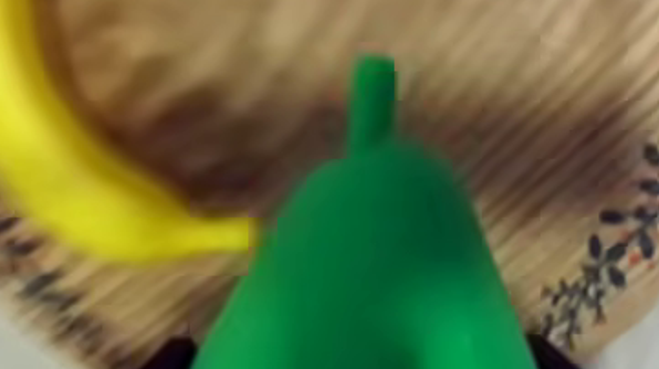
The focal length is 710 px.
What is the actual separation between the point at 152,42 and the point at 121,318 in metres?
0.10

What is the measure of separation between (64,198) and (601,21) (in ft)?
0.59

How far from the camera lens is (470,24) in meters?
0.22

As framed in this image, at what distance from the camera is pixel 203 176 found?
242 mm

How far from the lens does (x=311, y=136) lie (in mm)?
234

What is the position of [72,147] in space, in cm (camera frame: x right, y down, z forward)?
(-8.2, -1.2, 21.5)

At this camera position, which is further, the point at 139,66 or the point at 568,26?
the point at 139,66

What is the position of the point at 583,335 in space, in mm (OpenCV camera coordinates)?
(85, 50, 223)

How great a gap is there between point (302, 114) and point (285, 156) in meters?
0.01

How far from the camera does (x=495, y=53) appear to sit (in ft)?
0.72

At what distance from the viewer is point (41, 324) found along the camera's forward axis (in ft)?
0.84

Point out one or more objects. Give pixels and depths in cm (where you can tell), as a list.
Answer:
- green pear [362, 324]
- round wooden board [564, 88]: 21.5 cm

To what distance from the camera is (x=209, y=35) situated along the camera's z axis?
23.2 centimetres

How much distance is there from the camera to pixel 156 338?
25.2cm

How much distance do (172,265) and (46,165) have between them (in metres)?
0.06

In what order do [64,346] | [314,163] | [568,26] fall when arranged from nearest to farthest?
[568,26]
[314,163]
[64,346]

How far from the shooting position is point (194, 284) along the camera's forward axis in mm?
248

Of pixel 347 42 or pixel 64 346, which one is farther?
pixel 64 346
